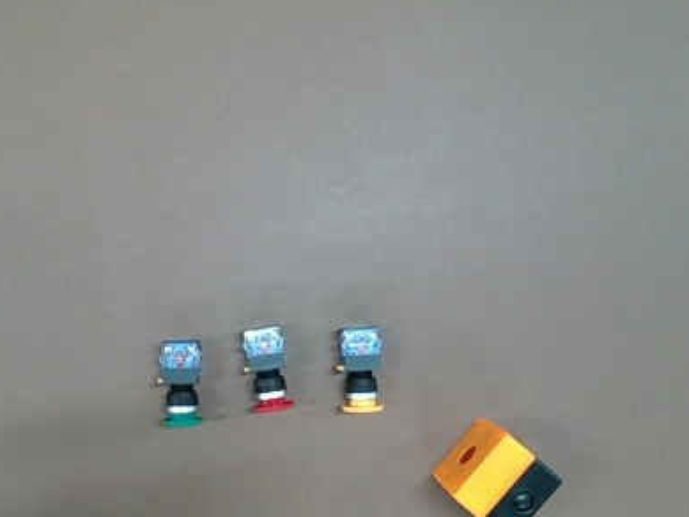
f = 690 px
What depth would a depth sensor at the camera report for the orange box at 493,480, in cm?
About 58.3 cm.
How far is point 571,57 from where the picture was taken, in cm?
Roughly 67.9 cm.
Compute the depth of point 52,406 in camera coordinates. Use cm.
Approximately 61.3 cm.
